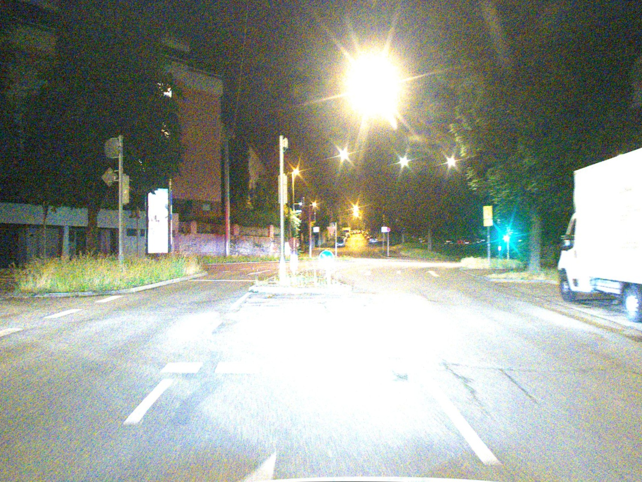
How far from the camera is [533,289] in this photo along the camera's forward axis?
19.4 metres

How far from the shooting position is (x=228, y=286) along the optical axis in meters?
21.0

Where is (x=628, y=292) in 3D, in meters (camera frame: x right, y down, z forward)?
(5.96, 0.95, 12.35)

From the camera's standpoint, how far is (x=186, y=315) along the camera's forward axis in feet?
42.3

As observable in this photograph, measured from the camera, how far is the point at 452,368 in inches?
302

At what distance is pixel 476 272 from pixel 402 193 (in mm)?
44195

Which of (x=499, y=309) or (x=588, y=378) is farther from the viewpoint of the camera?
(x=499, y=309)

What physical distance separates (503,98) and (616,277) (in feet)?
34.7

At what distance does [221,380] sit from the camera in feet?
23.0

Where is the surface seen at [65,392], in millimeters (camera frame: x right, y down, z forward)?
(-2559, 1444, 6602)

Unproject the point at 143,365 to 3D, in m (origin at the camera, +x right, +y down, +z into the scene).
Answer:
(-2.16, 1.44, 7.99)

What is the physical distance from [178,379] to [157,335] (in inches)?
135

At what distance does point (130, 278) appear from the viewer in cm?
1813

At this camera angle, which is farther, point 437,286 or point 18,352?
point 437,286

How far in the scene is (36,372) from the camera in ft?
25.1

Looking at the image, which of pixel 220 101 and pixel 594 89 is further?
pixel 220 101

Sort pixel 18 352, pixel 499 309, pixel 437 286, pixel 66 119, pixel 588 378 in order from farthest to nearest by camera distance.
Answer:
pixel 66 119
pixel 437 286
pixel 499 309
pixel 18 352
pixel 588 378

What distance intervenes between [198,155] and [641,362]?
45788 millimetres

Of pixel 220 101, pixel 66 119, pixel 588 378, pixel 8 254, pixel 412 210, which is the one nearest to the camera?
pixel 588 378

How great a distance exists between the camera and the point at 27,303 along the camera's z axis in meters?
15.4

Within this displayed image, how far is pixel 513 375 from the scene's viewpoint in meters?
7.33

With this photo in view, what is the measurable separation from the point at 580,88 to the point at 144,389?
18957mm

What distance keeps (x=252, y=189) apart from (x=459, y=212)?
1055 inches
